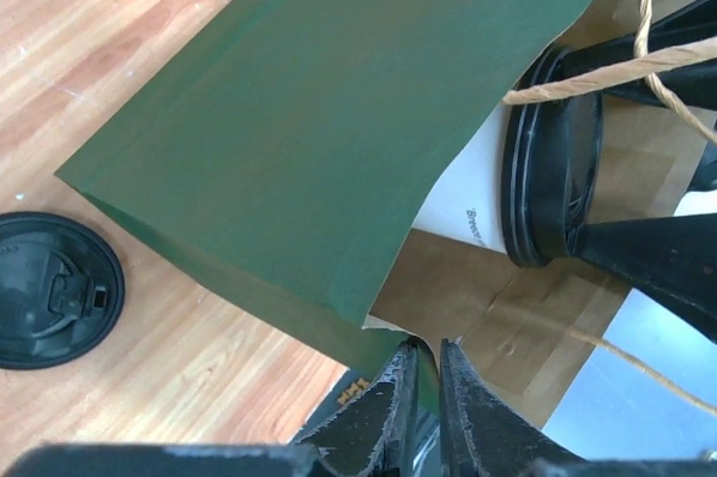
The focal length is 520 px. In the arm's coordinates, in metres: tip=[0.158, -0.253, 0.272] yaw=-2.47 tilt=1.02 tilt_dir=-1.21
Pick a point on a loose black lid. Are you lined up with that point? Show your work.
Loose black lid: at (24, 290)
Going straight down, the gripper lands at: (266, 328)
Offset right in the picture ≈ -0.143 m
Offset up in the picture ≈ 0.022 m
Picture right, in the arm's axes = (cos(yaw), sin(yaw)) = (cos(-2.47), sin(-2.47)) = (-0.783, -0.622)
Picture up, in the arm's axes = (-sin(yaw), cos(yaw)) = (0.622, -0.783)
Move = offset right × picture right + offset up × picture up = -0.143 × (-0.783, -0.622) + 0.022 × (0.622, -0.783) = (0.126, 0.072) m
Target = tip + move = (0.158, -0.253) + (0.126, 0.072) = (0.284, -0.181) m
Length of the move = √(0.126² + 0.072²) = 0.145 m
Lined up (within 0.02 m)? 0.145 ≥ 0.02, so no
